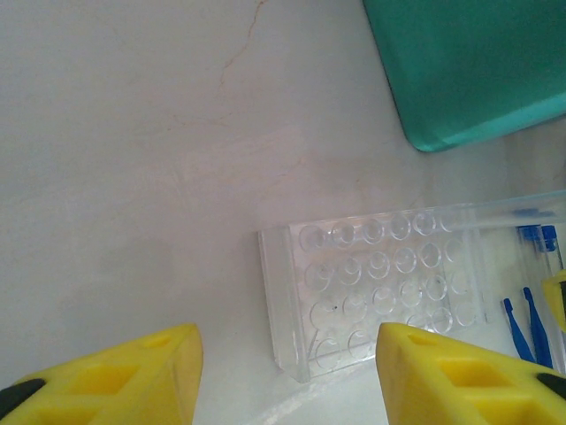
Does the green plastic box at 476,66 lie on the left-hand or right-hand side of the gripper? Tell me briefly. My answer: right.
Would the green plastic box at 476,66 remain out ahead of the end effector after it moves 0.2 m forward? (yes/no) No.
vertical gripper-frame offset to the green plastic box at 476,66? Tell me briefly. Target offset 0.062 m up.
